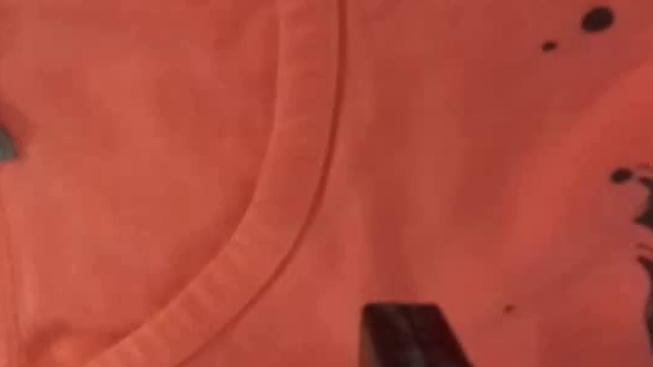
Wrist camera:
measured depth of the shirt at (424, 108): 7.3 inches
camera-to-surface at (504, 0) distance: 6.9 inches
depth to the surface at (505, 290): 7.6 inches
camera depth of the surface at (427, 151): 7.4 inches
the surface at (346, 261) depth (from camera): 7.8 inches
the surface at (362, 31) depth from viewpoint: 7.1 inches
